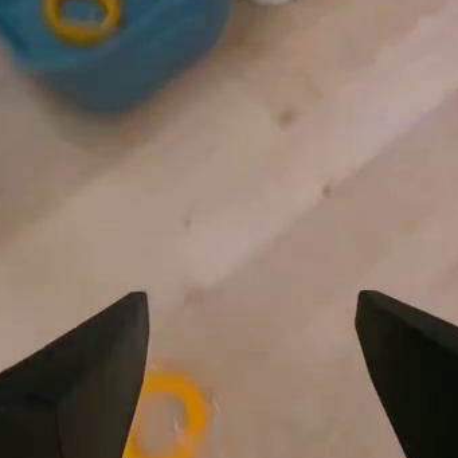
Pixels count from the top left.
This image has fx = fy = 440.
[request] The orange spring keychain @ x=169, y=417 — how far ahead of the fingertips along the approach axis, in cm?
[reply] It's 8.7 centimetres.
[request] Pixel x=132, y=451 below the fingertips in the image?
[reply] Yes.
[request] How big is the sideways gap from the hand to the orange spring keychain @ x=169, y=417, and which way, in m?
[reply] Best guess: 0.031 metres to the left.
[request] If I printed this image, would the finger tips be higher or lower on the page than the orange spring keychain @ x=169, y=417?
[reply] The finger tips are higher in the image.
